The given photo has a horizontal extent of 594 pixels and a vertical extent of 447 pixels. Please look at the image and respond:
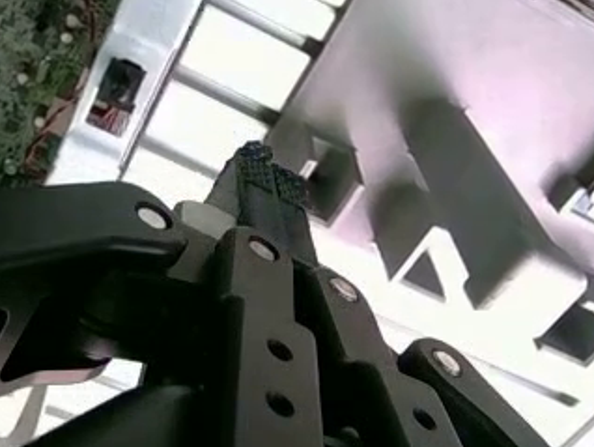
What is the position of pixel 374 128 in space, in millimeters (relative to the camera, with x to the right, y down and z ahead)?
(37, -47, 374)

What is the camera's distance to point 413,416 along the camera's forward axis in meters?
0.098

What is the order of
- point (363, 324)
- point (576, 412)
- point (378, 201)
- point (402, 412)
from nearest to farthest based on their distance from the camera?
1. point (402, 412)
2. point (363, 324)
3. point (378, 201)
4. point (576, 412)

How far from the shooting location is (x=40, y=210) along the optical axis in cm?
10.0

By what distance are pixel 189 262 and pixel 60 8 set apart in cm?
23.6

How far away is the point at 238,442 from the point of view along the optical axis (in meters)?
0.074

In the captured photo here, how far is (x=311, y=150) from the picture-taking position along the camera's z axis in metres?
0.341

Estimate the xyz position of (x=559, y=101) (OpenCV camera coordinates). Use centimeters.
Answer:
(12.4, -5.8, 37.4)

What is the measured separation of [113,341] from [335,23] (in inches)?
10.66

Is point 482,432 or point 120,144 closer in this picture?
point 482,432

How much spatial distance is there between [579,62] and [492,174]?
9.9cm

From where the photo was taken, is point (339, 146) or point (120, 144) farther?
point (339, 146)

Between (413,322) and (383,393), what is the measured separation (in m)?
0.353

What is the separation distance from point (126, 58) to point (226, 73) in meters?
0.182

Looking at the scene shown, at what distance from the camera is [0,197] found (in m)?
0.097

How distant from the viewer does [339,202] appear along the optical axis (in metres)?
0.350

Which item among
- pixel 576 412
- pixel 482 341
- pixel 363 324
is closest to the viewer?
pixel 363 324

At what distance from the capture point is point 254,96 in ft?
1.194

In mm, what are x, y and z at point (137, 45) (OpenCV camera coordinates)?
(-38, -43, 176)

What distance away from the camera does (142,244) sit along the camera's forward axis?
0.106 m

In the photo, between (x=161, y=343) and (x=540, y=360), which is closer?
(x=161, y=343)

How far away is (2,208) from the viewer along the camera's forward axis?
96mm

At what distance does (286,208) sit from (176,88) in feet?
0.738
